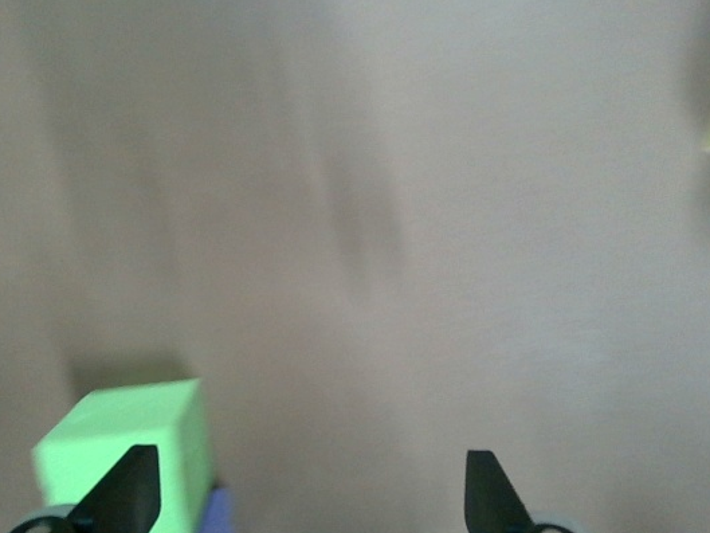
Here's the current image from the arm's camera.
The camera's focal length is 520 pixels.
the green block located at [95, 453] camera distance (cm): 22.6
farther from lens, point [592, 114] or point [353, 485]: point [353, 485]
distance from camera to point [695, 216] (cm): 25.2
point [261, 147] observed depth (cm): 26.3
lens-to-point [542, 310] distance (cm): 26.4
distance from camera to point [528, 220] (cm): 25.8
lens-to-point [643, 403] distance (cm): 26.7
